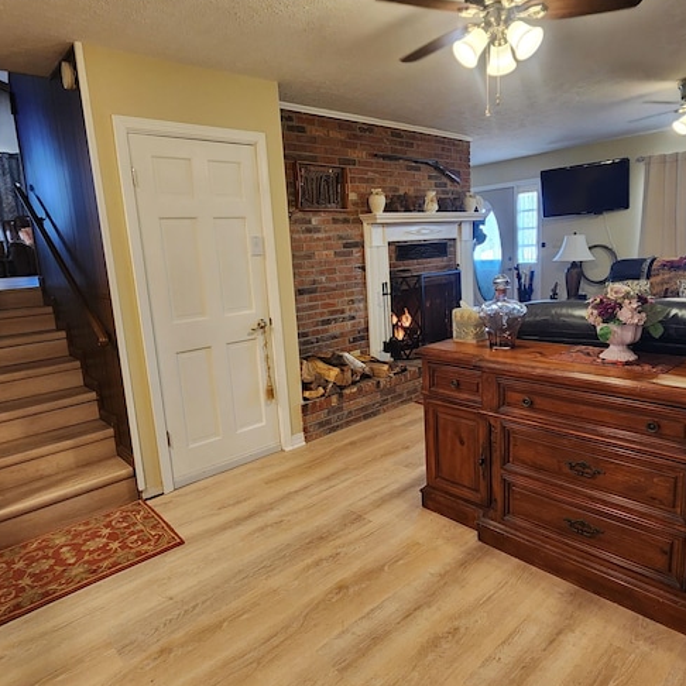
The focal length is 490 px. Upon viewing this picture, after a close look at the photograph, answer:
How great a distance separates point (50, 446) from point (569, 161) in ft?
21.3

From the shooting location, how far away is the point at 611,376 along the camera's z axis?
175 cm

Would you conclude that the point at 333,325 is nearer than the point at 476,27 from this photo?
No

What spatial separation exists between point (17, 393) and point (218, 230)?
171cm

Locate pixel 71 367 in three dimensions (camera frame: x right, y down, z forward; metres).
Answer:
(-1.88, 0.17, 3.47)

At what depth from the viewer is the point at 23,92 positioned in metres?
3.91

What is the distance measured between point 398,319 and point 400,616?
307 centimetres

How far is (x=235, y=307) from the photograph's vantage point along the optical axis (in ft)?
10.5

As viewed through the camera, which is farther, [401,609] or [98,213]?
[98,213]

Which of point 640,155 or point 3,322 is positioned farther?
point 640,155

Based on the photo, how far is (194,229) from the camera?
2.98 metres

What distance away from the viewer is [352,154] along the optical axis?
417cm

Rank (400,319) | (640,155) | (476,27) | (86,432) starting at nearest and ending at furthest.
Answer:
(476,27), (86,432), (400,319), (640,155)

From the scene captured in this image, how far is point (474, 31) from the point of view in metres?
2.03

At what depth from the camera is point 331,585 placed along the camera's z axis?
209cm

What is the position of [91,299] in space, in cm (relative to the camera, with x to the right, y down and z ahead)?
(-157, -27, 312)

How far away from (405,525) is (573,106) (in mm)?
3855

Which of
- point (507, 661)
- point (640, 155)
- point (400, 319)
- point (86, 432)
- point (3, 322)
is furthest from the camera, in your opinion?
point (640, 155)

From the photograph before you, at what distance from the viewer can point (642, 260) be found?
17.1 feet

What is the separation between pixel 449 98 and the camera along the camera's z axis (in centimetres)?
377

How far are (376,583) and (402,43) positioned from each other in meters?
2.75

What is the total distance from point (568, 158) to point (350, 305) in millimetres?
4097

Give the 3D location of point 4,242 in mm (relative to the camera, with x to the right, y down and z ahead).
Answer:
(-4899, -1472, 7282)
